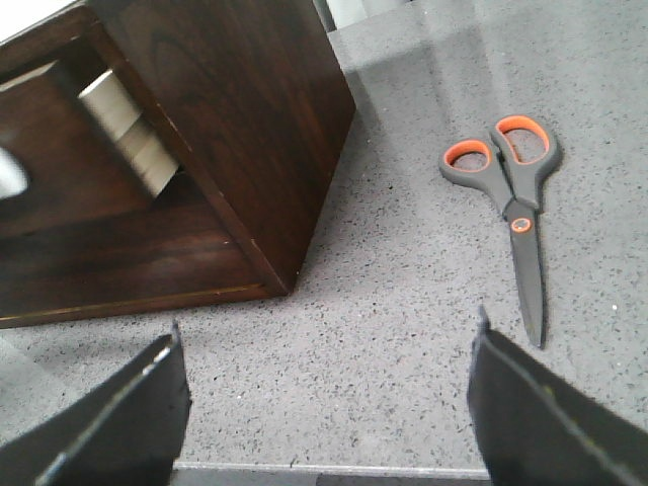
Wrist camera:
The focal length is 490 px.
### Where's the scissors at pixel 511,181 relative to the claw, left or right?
right

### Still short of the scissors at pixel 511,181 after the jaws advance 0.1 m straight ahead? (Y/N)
Y

